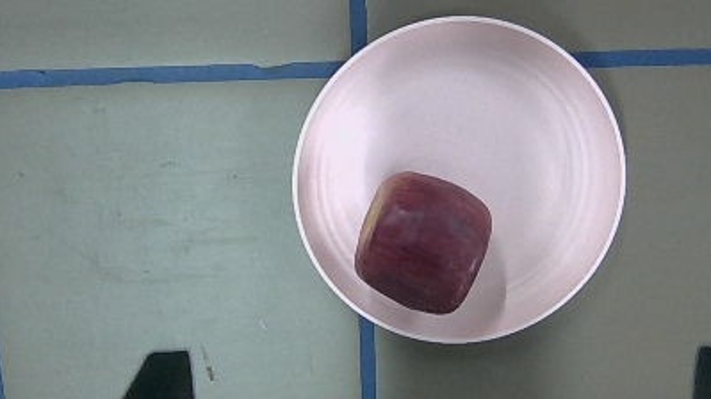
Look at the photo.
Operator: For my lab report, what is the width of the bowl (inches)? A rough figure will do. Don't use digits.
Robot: eight inches
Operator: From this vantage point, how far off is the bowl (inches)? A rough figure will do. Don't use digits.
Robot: twenty inches
